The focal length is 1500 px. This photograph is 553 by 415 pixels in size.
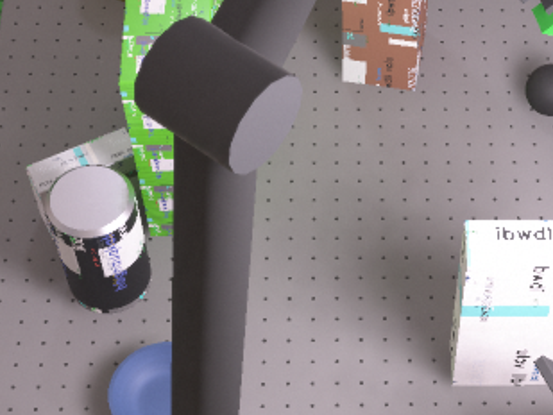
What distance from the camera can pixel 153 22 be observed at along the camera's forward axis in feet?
3.698

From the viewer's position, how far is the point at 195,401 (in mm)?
890

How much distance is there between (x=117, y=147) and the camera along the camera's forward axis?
1.231 meters

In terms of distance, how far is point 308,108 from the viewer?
133.7 cm
